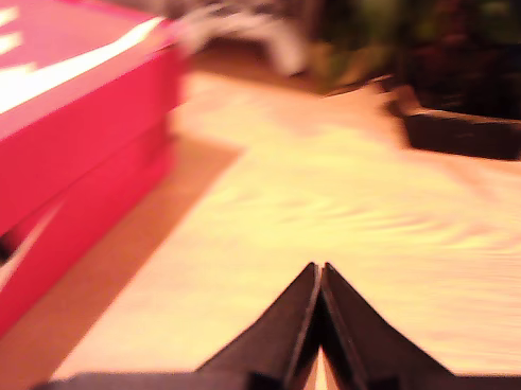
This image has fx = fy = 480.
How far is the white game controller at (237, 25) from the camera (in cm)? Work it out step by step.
Real span ≈ 13.4 cm
Edge pixels: (186, 14), (302, 40)
Span in the image = √((302 - 186)² + (40 - 14)²) = 119 px
Depth = focal length · real span / span in the image = 480 · 13.4 / 119 = 54.1 cm
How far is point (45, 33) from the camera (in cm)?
29.2
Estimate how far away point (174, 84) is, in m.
0.321
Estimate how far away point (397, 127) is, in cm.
47.8
